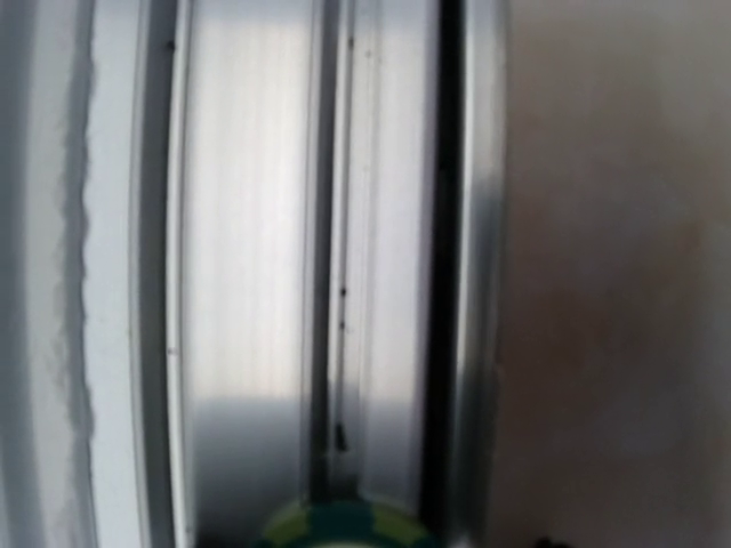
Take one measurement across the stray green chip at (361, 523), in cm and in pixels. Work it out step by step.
Actual size ≈ 2.4 cm
Edge pixels: (268, 523), (420, 523)
Size in pixels = 420 - 268 = 152 px
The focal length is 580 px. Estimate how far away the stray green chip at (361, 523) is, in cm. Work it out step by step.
Distance = focal length * actual size / size in pixels = 580 * 2.4 / 152 = 9.2 cm
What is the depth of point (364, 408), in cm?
8.9
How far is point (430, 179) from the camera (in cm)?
8.7
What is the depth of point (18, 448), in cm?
9.7
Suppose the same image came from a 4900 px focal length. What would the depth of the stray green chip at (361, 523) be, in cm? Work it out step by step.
Distance = focal length * actual size / size in pixels = 4900 * 2.4 / 152 = 77.4 cm
